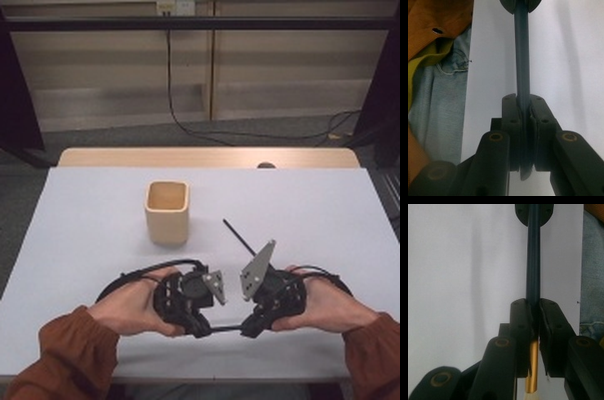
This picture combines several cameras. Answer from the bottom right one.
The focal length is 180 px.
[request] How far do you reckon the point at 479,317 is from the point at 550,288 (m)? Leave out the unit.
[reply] 0.069
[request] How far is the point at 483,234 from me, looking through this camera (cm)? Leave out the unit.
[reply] 16.4
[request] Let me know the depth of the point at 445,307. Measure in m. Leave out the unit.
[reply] 0.156
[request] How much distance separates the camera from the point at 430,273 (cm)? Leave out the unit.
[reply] 15.8
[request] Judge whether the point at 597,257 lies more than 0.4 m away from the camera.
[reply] no
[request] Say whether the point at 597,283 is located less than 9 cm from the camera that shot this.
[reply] no
